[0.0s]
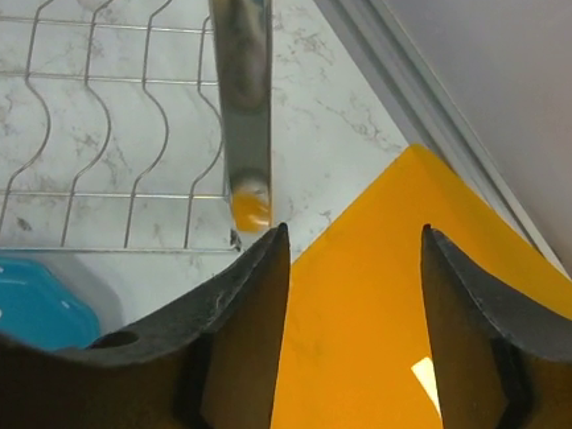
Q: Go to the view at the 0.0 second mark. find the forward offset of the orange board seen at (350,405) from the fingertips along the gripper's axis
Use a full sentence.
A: The approach-axis offset between the TCP and the orange board seen at (350,405) is 0.027 meters.
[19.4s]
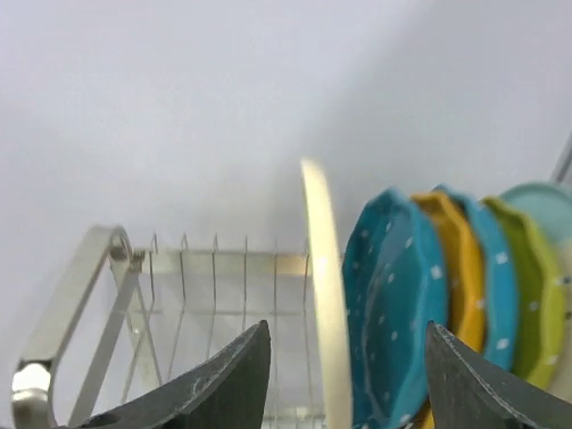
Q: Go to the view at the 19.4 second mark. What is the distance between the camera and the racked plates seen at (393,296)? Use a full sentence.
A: The camera depth at the racked plates seen at (393,296) is 0.323 meters.
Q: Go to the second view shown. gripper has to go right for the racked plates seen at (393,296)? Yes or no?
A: yes
